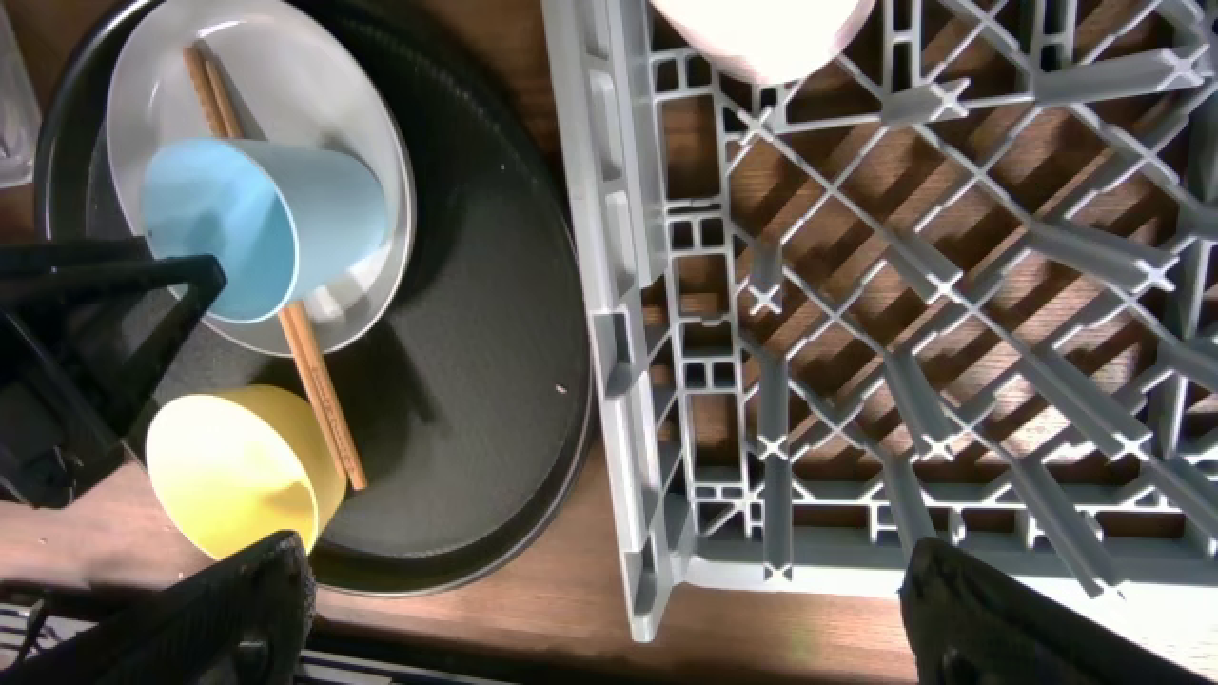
Is the breadth of the blue cup smaller than 3.6 inches?
Yes
Which one's further back, the brown wooden chopstick at 204,75 or the blue cup?
The brown wooden chopstick
How much is the distance from the plate at 307,97 to the blue cup at 269,206 in inches?
About 4 inches
